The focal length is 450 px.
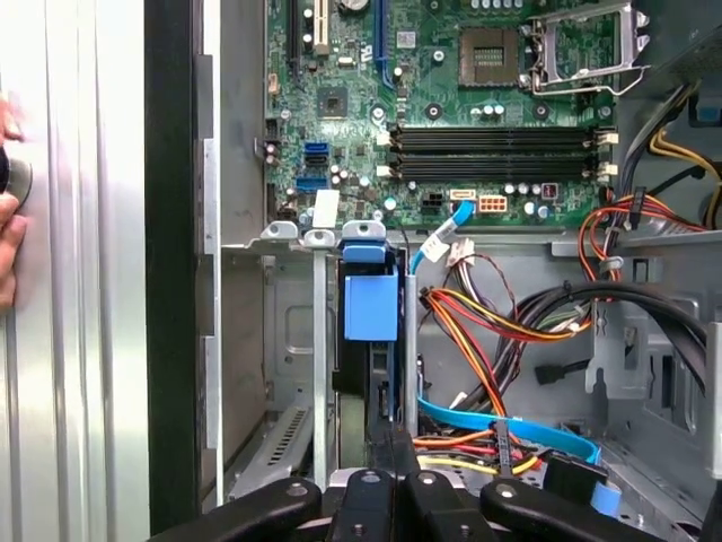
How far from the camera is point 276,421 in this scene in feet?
0.983

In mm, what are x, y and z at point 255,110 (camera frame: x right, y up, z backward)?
(-72, 114, -303)

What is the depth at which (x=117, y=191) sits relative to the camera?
13.60 inches

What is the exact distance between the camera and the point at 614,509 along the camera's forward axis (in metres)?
0.129

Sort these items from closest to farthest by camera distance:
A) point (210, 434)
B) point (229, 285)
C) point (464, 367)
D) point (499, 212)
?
point (210, 434) < point (229, 285) < point (499, 212) < point (464, 367)

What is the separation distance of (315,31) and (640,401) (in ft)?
1.056

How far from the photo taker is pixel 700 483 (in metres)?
0.228

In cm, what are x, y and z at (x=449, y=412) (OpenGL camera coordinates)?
(4.6, -7.0, -23.0)

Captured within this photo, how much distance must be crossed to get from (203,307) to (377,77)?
223 mm

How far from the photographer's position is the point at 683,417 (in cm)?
30.2

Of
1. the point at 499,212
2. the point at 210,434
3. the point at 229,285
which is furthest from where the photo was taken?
the point at 499,212

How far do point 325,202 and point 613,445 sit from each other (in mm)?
254

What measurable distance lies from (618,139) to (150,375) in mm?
333

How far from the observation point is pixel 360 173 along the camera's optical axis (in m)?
0.318

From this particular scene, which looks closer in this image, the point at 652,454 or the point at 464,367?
the point at 652,454

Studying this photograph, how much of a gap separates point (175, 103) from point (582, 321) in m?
0.253

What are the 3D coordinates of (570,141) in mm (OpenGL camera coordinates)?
(144, 93, -305)

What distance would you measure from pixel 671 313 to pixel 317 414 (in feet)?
0.610

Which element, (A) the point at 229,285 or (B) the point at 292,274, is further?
(B) the point at 292,274

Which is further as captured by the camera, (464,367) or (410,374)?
(464,367)

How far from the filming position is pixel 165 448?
16.9 cm

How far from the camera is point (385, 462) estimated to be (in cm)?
13.4

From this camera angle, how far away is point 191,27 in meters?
0.165
